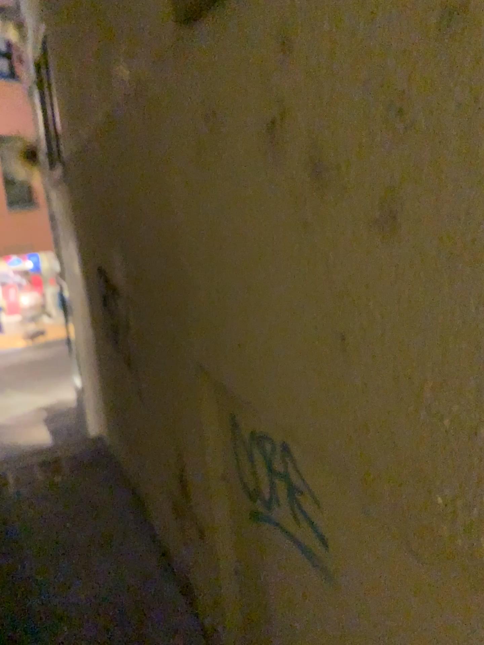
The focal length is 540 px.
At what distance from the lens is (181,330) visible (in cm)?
231

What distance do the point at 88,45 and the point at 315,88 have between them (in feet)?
8.32

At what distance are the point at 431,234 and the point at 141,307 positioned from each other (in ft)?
7.46

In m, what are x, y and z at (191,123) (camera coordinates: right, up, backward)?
(-0.16, 0.62, -1.76)

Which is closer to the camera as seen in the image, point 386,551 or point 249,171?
point 386,551

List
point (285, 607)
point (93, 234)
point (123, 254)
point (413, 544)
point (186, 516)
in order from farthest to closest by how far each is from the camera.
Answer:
point (93, 234) → point (123, 254) → point (186, 516) → point (285, 607) → point (413, 544)

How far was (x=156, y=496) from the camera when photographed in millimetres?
3537

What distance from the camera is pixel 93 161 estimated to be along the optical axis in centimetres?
361

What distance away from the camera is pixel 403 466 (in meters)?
1.03

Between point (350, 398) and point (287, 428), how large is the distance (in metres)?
0.40

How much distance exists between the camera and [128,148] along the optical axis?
8.36 ft

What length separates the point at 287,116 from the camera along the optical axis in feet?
3.93

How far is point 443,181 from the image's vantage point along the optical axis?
2.68 feet

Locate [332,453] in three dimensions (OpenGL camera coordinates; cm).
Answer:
(22, -33, -131)

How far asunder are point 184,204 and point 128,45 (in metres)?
0.83

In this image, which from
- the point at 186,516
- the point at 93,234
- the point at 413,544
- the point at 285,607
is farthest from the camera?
the point at 93,234

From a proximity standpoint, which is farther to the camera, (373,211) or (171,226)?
(171,226)

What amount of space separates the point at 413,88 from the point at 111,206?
8.85ft

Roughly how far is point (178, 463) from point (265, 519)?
3.33ft

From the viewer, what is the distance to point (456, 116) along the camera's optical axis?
77 centimetres

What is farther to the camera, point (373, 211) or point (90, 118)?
point (90, 118)

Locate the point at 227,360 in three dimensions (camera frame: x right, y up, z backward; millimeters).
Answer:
(-48, -153, -1860)

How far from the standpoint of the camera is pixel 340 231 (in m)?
1.09
